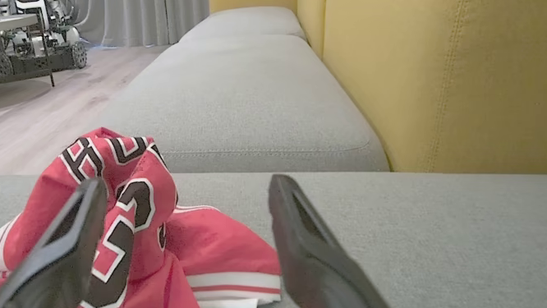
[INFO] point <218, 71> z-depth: 97.9 cm
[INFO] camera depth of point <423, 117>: 63.6 cm
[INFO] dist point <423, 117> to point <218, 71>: 50.4 cm
